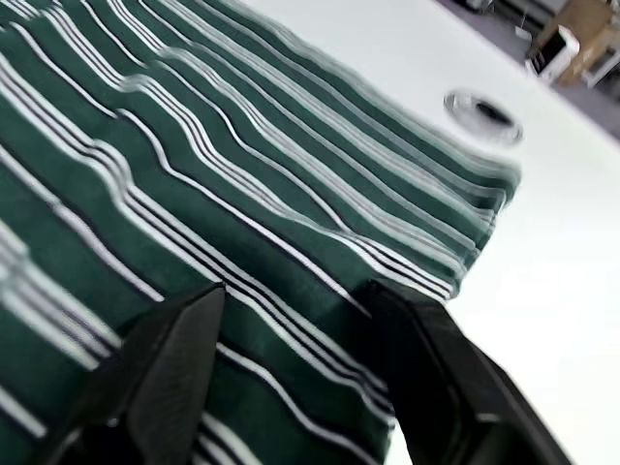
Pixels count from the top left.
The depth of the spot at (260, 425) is 3 inches.
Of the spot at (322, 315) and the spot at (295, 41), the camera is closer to the spot at (322, 315).
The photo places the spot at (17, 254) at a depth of 4 inches.
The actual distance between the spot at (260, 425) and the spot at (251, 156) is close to 4 inches.
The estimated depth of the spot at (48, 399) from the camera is 3 inches.
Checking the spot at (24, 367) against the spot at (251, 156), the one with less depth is the spot at (24, 367).
